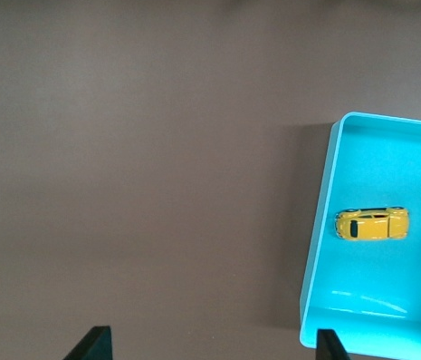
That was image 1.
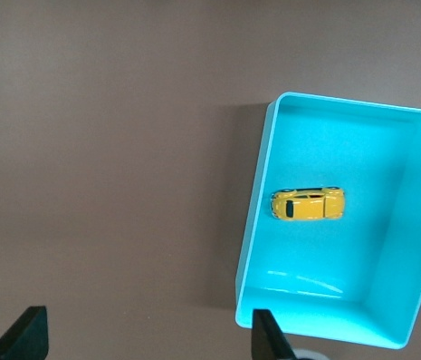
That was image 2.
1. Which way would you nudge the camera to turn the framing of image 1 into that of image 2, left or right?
right
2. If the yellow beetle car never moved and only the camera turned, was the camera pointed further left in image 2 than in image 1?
no
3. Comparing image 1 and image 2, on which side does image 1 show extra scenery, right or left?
left
